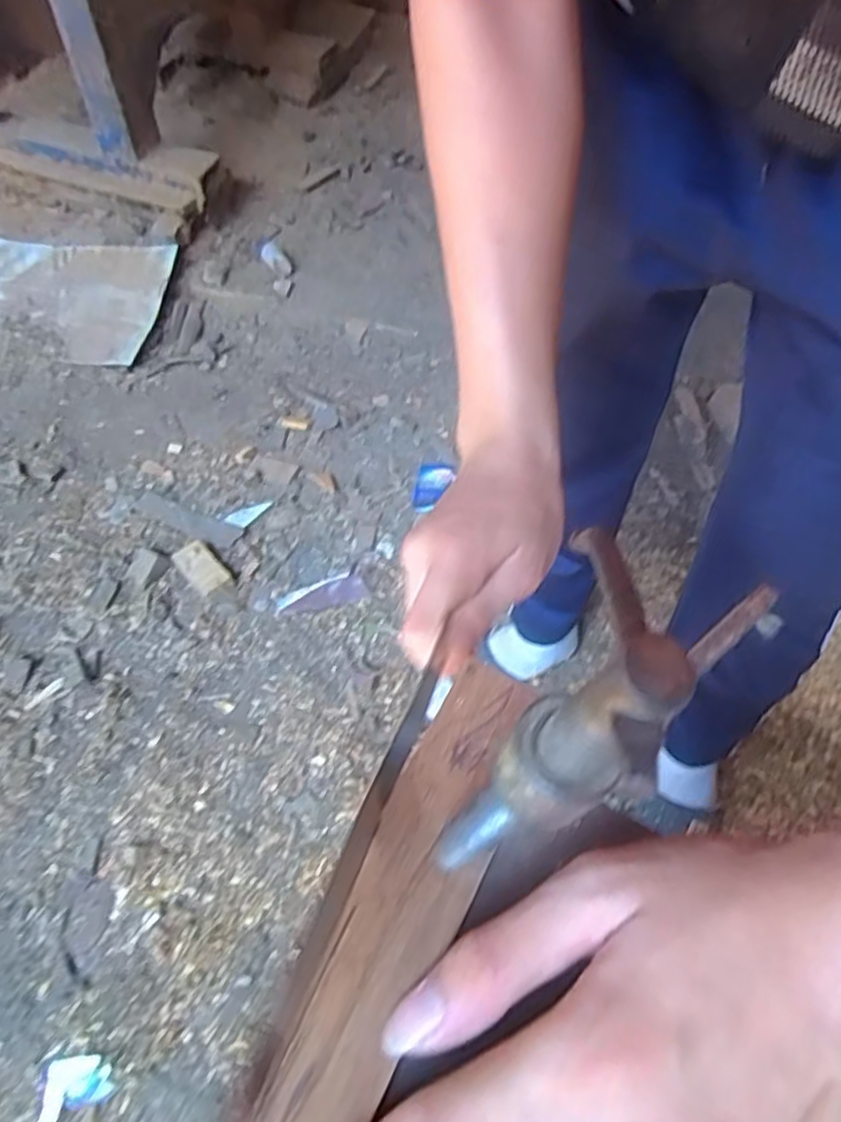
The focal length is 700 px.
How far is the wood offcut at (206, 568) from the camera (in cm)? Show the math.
Edge pixels: (182, 546), (219, 589)
Physical size ≈ 9.3 cm
Apparent size = √((219 - 182)² + (589 - 546)²) = 57 px
Depth = focal length · physical size / apparent size = 700 · 9.3 / 57 = 114.2 cm
